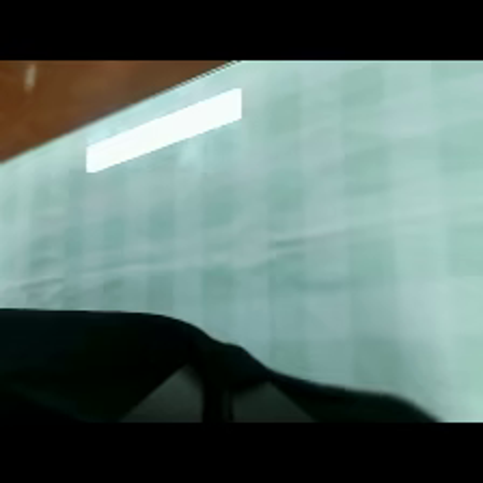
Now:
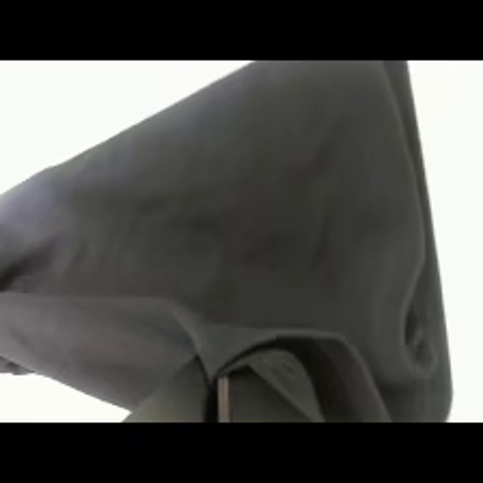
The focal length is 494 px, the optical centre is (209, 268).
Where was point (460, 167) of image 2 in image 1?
out of view
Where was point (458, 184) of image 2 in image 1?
out of view
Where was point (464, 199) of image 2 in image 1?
out of view
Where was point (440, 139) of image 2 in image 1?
out of view
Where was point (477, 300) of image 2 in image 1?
out of view
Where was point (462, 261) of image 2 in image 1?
out of view
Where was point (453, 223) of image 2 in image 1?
out of view
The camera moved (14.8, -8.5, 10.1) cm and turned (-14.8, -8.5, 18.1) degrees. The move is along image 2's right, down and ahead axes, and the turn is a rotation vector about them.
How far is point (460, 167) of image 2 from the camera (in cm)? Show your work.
In image 1: out of view, so can't triangulate
Depth by eye: about 19.3 cm
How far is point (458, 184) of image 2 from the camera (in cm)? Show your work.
In image 1: out of view, so can't triangulate
Depth by eye: about 19.5 cm
